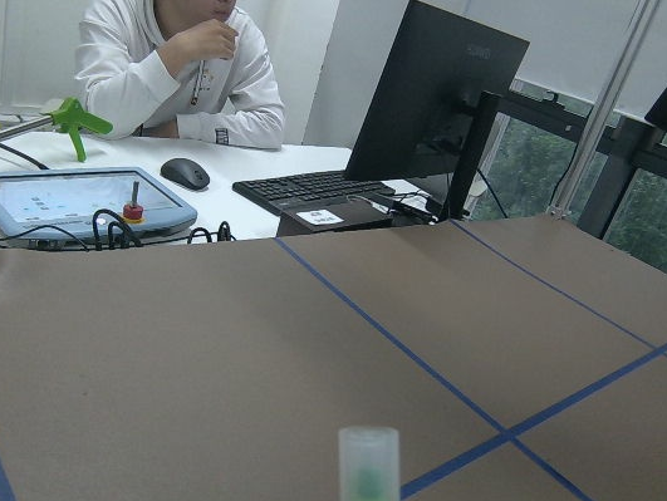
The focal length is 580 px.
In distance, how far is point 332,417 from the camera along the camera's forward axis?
50.8cm

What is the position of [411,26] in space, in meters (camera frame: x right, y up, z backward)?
(0.125, 0.360, -0.929)

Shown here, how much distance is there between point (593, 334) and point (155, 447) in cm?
62.4

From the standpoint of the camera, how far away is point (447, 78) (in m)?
1.07

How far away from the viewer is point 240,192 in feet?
3.96

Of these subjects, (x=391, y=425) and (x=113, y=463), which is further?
(x=391, y=425)

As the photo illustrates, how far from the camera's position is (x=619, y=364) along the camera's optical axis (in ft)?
2.47

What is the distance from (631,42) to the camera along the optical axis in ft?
3.65

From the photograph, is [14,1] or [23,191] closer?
[23,191]

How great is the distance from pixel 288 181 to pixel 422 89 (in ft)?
1.32

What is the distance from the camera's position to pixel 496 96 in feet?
3.70

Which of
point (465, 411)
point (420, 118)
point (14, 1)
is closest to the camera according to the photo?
point (465, 411)

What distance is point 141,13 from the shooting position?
1.31 meters

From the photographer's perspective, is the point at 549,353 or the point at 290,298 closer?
the point at 290,298

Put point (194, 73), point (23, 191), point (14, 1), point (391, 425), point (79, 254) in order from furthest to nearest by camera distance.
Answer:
point (14, 1), point (194, 73), point (23, 191), point (79, 254), point (391, 425)

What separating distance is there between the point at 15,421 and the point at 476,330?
20.11 inches

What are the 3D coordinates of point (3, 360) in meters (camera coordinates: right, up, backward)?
(-0.259, -0.087, -0.457)

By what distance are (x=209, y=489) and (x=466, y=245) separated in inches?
27.08

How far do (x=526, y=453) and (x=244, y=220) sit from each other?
70.0 centimetres

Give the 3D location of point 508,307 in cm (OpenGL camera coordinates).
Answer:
(24.3, -7.8, -81.5)

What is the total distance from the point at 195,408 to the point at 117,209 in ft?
1.80

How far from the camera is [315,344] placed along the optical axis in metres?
0.60

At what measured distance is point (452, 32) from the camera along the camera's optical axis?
39.90 inches
